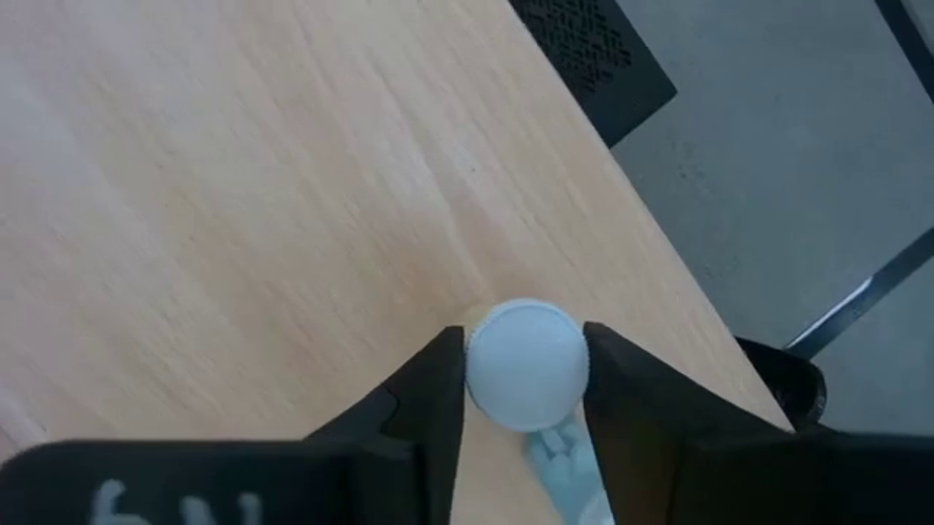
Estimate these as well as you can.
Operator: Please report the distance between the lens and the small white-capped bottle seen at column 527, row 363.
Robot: ~92 mm
